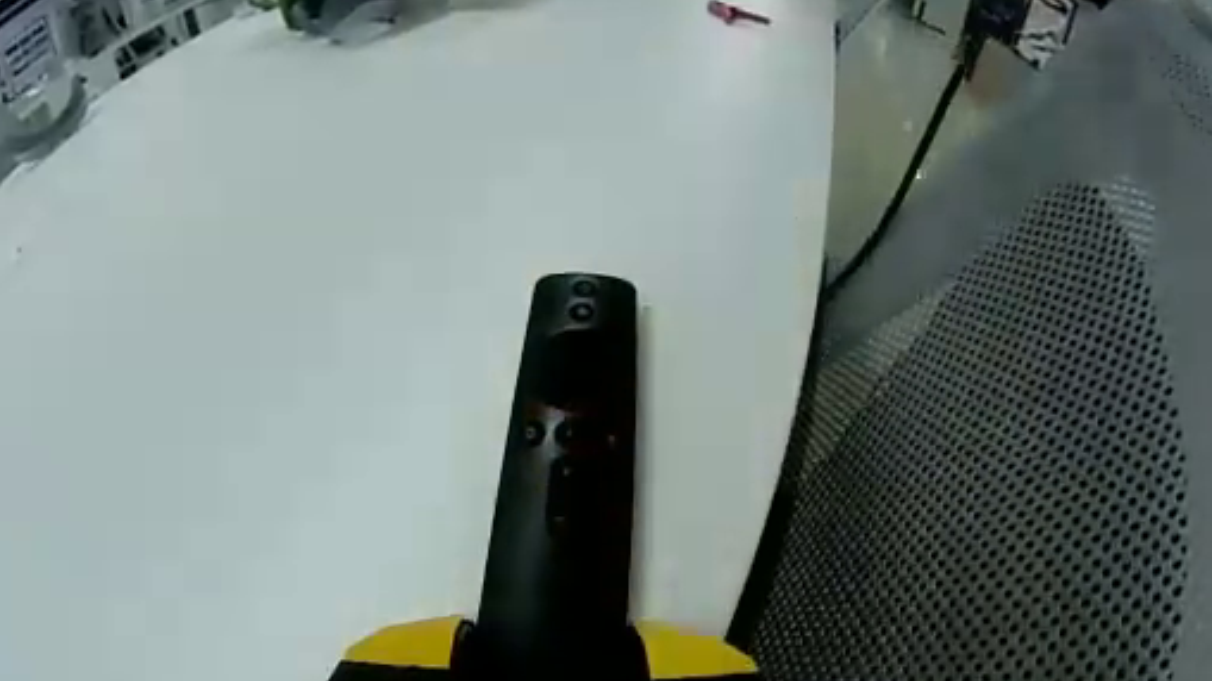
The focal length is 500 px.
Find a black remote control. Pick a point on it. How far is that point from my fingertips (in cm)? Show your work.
Where the fingertips would meet: at (543, 565), depth ≈ 12.4 cm
Black remote control: at (544, 651), depth ≈ 10.4 cm
Ahead = object depth - fingertip depth = 10.4 - 12.4 = -2.0 cm
Right of the fingertips ≈ 0.0 cm
Down from the fingertips ≈ 1.4 cm
Straight-line distance = √(ahead² + right² + down²) = √((-2.0)² + 0.0² + 1.4²) = 2.4 cm
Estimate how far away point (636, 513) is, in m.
0.14
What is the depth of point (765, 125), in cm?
29.5
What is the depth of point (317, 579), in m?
0.13
